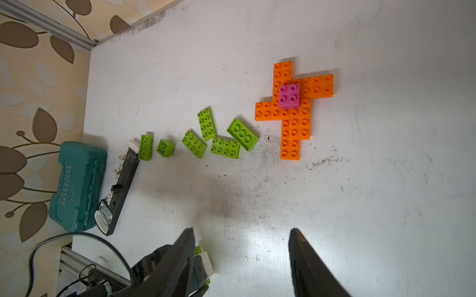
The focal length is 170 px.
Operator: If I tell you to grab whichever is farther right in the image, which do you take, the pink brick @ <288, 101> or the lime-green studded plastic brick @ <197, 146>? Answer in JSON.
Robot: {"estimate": "the pink brick"}
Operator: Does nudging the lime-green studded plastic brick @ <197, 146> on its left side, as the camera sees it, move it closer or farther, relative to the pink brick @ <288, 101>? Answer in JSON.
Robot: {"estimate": "closer"}
